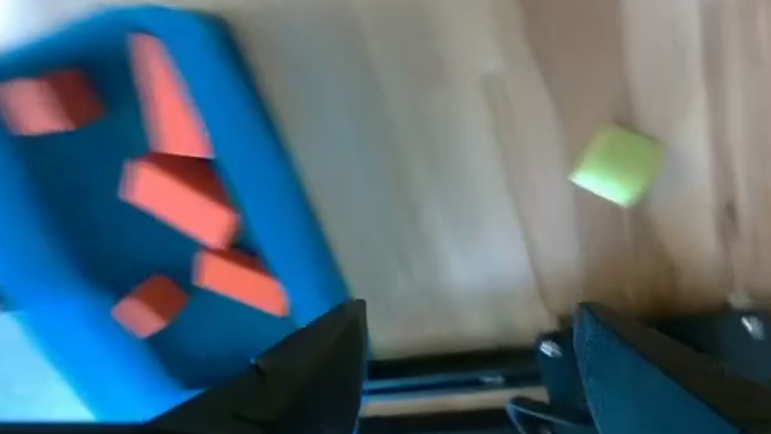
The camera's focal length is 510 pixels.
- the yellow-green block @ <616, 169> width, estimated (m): 0.04
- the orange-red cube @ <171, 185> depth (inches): 11
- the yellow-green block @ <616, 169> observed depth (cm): 25
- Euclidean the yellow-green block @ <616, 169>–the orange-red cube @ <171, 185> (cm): 24
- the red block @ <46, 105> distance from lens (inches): 11
